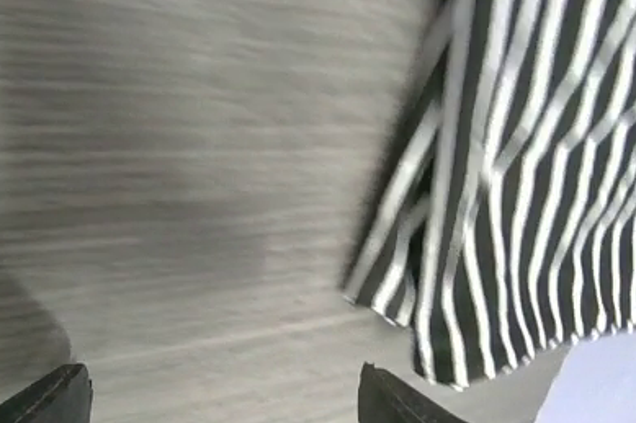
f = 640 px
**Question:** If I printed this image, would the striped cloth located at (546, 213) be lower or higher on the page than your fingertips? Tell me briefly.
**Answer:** The striped cloth located at (546, 213) is higher in the image.

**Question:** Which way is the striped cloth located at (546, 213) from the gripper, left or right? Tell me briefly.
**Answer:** Going by the photo, right.

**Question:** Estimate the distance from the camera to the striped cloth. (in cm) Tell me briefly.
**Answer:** Around 19.1 cm.

